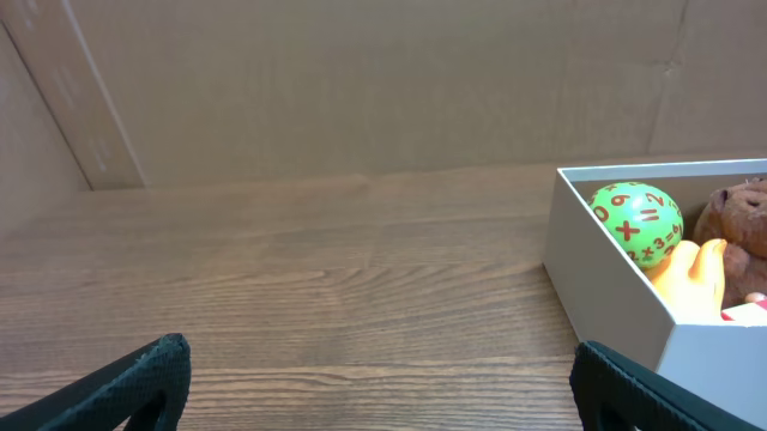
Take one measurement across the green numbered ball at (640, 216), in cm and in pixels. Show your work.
Actual span ≈ 5.8 cm
Edge pixels: (614, 184), (670, 251)
Span in pixels = √((670 - 614)² + (251 - 184)²) = 87 px
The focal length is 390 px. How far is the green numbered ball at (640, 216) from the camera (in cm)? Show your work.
Depth = focal length · actual span / span in pixels = 390 · 5.8 / 87 = 26.0 cm
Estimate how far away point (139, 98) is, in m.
0.573
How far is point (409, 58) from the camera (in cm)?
53.3
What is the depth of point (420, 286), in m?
0.380
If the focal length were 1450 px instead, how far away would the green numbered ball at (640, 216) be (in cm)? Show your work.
Depth = focal length · actual span / span in pixels = 1450 · 5.8 / 87 = 96.7 cm
